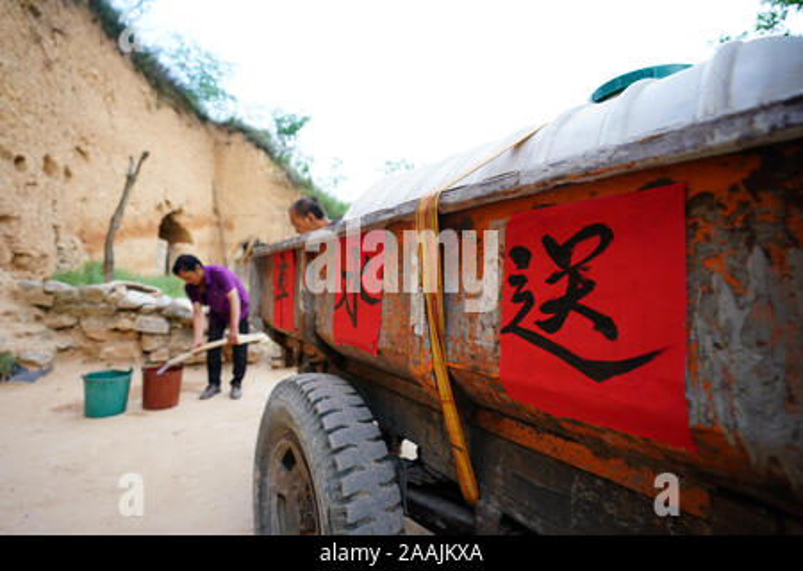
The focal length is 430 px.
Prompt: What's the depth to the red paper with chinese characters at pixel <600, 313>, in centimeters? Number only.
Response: 89.5

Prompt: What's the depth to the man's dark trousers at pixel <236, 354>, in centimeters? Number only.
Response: 417.5

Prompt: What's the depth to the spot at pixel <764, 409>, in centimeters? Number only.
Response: 76.1

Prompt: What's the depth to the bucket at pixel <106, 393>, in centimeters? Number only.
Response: 332.7

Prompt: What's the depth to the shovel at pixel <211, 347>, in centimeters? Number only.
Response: 357.0

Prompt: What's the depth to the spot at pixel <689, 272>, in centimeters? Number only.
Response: 81.5

